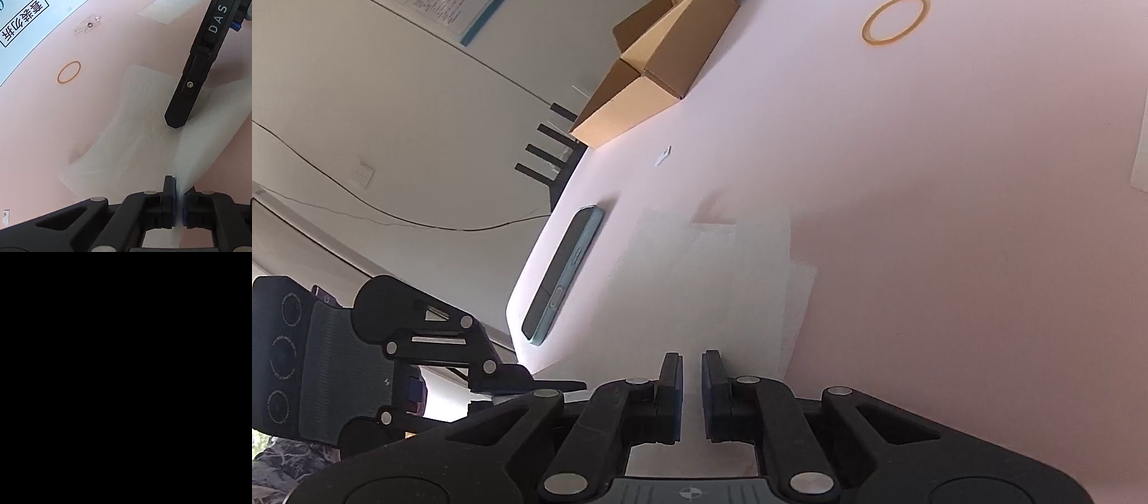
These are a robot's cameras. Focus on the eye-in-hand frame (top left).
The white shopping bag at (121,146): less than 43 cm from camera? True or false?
true
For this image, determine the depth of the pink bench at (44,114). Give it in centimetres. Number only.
32.9
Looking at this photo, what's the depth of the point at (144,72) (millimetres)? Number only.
283
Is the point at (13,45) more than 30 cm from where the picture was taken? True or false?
true
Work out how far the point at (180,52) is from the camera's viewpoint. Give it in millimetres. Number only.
277
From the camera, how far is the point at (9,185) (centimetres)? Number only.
28.7
